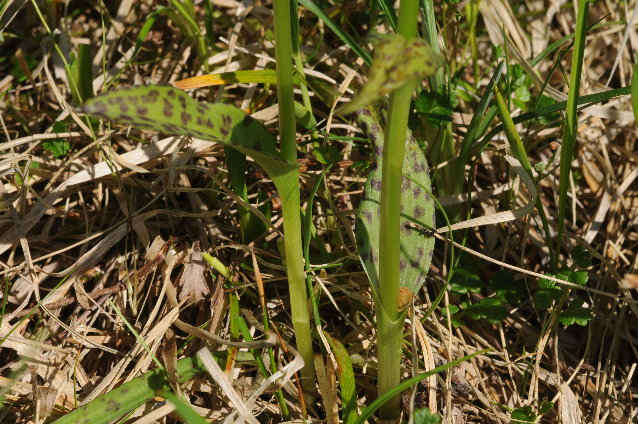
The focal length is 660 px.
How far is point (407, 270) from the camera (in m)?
0.217
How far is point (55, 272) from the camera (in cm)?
27.4
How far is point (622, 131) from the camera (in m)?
0.321
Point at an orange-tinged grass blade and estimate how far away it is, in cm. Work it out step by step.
Pixel: (230, 79)
Endpoints: (171, 84), (296, 76)
Apparent size = √((296 − 171)² + (84 − 76)²) = 125 px
Actual size ≈ 5.1 cm
Depth = focal length × actual size / apparent size = 660 × 5.1 / 125 = 26.9 cm
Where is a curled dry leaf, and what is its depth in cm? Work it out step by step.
Pixel: (194, 277)
Endpoints: (192, 301), (195, 241)
Apparent size = √((195 − 192)² + (301 − 241)²) = 60 px
Actual size ≈ 2.3 cm
Depth = focal length × actual size / apparent size = 660 × 2.3 / 60 = 25.3 cm
